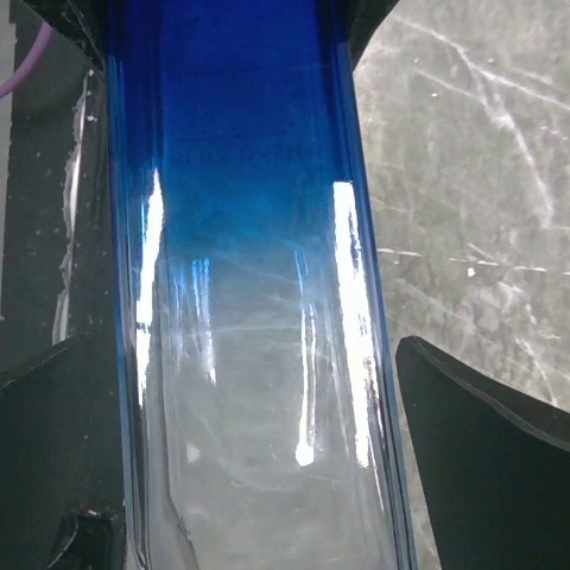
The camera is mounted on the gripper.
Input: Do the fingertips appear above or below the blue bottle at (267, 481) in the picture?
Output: above
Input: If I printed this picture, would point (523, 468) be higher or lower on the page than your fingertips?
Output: lower
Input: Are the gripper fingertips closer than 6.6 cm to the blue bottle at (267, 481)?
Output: yes
